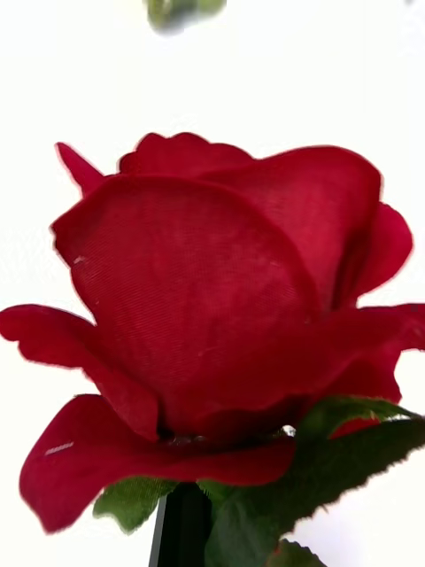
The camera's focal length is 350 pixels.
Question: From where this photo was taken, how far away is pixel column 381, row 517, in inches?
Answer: approximately 10.1 inches

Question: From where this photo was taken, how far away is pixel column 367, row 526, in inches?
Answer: approximately 9.9 inches

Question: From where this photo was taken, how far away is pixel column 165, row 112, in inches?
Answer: approximately 11.3 inches

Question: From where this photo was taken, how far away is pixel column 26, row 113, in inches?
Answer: approximately 9.9 inches

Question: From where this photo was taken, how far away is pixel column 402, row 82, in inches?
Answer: approximately 15.1 inches

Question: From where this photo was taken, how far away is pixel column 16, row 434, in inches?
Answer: approximately 8.0 inches

